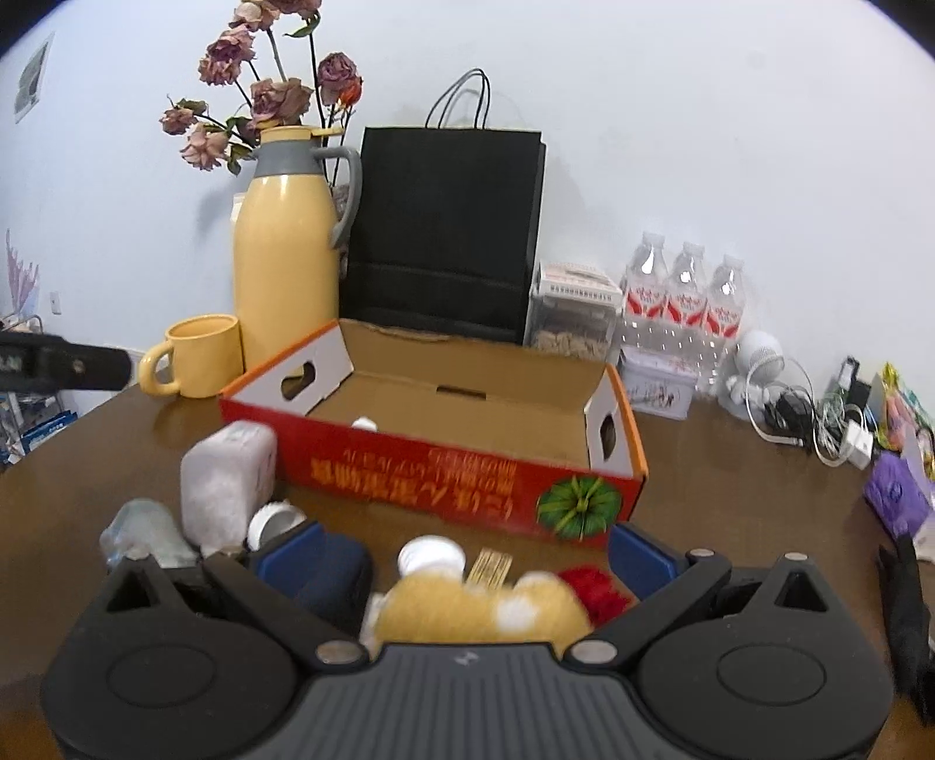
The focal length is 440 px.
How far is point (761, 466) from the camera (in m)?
0.444
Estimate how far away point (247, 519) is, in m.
0.241
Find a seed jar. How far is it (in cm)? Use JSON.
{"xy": [576, 322], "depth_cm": 52.0}
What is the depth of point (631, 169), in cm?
52.3
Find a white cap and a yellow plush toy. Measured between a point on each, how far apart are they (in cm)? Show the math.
White cap: at (430, 556), depth: about 26.6 cm
Yellow plush toy: at (468, 608), depth: about 18.1 cm
Offset in the image plane: about 2.4 cm
Depth offset = 26.6 - 18.1 = 8.5 cm
Total distance = sqrt(offset in the image plane^2 + depth offset^2) = sqrt(2.4^2 + 8.5^2) = 8.8 cm
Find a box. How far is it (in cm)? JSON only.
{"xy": [445, 468], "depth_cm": 29.4}
